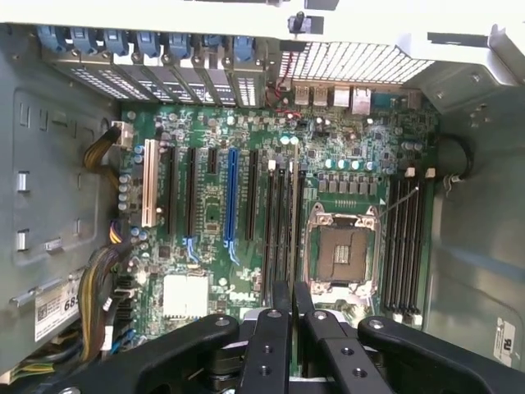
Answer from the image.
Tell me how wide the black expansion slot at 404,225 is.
1.4in.
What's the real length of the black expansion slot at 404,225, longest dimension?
5.4in.
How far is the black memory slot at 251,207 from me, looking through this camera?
12.6in.
